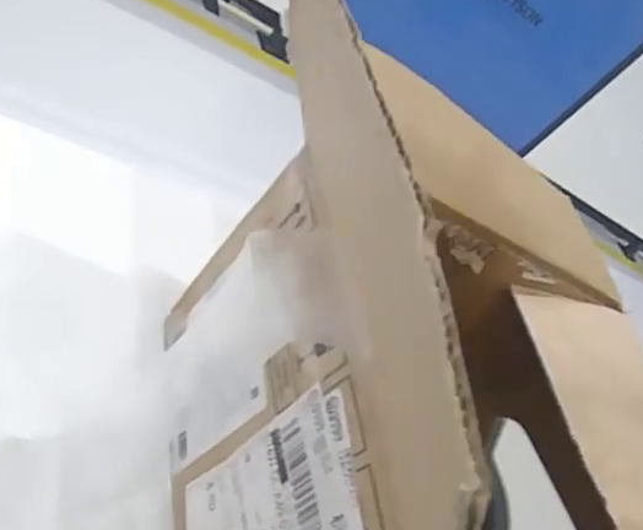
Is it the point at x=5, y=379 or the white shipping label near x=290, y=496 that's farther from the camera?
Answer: The point at x=5, y=379
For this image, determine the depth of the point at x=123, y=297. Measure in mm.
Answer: 391 mm
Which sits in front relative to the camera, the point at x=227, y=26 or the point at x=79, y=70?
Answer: The point at x=79, y=70
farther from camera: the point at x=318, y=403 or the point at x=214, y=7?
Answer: The point at x=214, y=7
